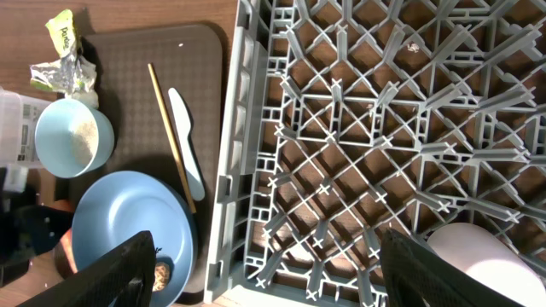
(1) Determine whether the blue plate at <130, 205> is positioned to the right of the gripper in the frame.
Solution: Nope
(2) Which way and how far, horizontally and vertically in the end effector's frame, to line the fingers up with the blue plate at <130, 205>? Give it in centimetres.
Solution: 22.1 left, 18.3 down
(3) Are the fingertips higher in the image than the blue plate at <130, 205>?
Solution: Nope
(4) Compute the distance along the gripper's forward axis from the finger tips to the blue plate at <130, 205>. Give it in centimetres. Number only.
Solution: 28.4
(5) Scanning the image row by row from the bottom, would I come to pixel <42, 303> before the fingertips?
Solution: Yep
